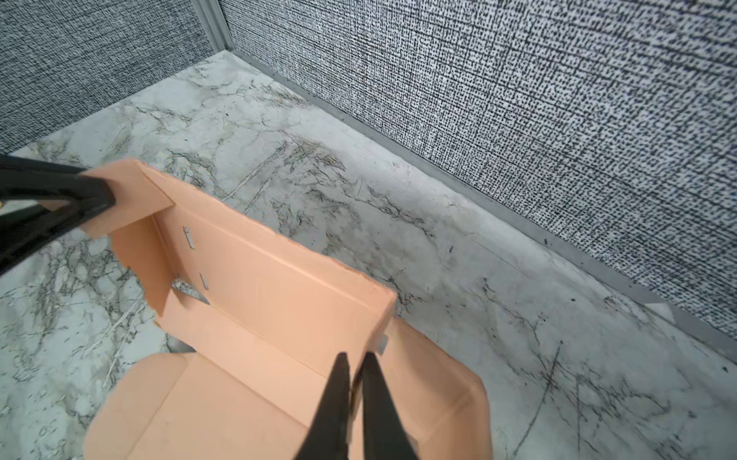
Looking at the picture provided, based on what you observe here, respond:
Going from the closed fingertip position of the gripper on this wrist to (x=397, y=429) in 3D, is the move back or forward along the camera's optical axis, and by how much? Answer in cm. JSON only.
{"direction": "back", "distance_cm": 3.4}

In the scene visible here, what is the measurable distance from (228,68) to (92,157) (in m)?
0.268

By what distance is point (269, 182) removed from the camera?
0.342m

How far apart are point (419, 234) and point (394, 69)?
202 millimetres

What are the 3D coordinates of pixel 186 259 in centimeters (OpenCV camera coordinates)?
(-11.8, 2.5, 17.8)

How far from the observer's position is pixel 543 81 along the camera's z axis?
22.8 cm

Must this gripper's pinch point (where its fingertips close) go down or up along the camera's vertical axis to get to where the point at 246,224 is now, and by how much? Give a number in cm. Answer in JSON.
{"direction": "up", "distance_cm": 4.9}

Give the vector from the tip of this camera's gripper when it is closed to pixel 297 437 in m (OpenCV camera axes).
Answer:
(-0.044, 0.104, 0.103)

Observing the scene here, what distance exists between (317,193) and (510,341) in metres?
0.248

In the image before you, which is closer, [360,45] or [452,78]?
[452,78]

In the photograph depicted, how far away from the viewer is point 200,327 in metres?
0.208

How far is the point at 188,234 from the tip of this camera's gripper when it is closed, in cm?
12.9

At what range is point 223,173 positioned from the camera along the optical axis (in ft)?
1.170

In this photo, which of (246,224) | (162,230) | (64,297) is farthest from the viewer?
(64,297)

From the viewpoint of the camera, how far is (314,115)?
16.16 inches

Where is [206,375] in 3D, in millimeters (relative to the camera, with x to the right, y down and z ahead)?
(-129, 125, 221)

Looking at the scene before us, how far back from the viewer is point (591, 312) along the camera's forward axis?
23.1cm

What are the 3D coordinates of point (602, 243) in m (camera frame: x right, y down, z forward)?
(0.251, 0.022, 0.264)

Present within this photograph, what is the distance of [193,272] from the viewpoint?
182 millimetres

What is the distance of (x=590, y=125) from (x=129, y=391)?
44.7 cm

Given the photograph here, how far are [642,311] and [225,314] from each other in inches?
13.91

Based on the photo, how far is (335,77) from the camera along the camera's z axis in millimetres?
417

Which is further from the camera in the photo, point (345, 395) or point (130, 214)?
point (130, 214)

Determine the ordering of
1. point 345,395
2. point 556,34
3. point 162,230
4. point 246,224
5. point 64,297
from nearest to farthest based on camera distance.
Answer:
point 345,395, point 246,224, point 162,230, point 556,34, point 64,297

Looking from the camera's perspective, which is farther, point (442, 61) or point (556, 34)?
point (442, 61)

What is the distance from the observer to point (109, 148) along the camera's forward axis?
0.402 m

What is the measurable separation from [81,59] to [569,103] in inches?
29.28
